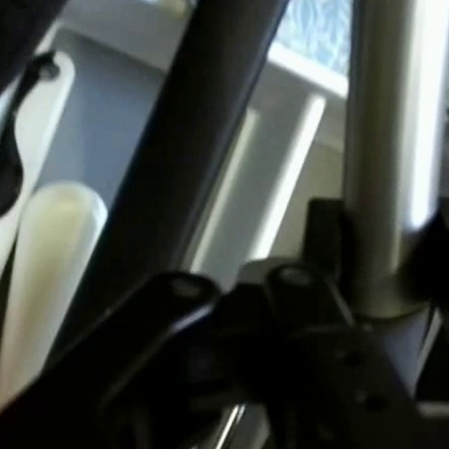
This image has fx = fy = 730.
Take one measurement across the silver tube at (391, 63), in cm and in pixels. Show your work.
Physical size ≈ 1.9 cm
Edge pixels: (351, 60), (447, 68)
Size in the image = sqrt((447 - 351)^2 + (68 - 60)^2) = 96 px
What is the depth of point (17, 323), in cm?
24.8
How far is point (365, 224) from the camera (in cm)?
15.3
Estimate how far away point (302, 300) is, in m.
0.122
